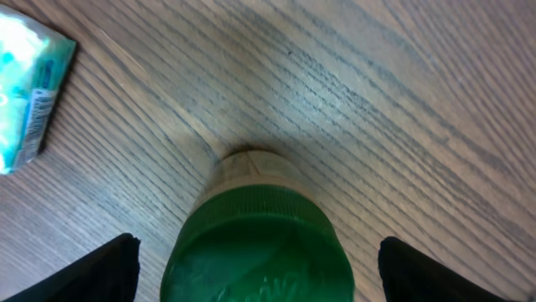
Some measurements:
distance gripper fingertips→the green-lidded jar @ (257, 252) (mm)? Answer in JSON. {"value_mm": 13}
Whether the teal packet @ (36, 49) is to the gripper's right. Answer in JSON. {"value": false}
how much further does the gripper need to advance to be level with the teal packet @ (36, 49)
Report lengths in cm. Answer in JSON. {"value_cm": 5.8}
